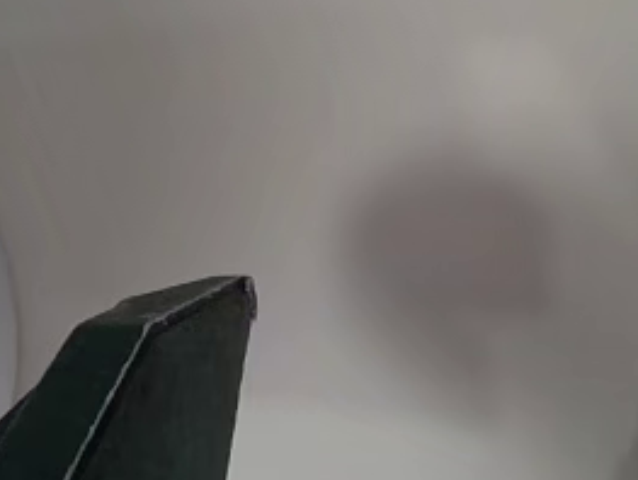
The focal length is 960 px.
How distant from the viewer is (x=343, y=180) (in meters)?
0.130

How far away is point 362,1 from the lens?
12.8 centimetres

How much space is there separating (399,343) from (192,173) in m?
0.038

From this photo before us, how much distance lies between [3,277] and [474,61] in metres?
0.082

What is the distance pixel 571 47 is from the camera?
0.118 metres

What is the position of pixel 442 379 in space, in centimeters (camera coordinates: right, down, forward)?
(1.6, 1.8, 12.5)

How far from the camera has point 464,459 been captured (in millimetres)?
124

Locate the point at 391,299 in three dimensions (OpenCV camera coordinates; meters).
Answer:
(0.010, 0.008, 0.127)

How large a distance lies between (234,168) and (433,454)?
4.8 centimetres

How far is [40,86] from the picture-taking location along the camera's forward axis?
15.1 cm

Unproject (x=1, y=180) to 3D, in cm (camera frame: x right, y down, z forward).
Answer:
(-4.8, -0.9, 15.6)

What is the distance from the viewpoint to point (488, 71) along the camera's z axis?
122 millimetres

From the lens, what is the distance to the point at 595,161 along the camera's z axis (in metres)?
0.117

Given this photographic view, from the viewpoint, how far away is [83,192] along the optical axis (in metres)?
0.149

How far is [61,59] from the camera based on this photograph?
14.9 cm
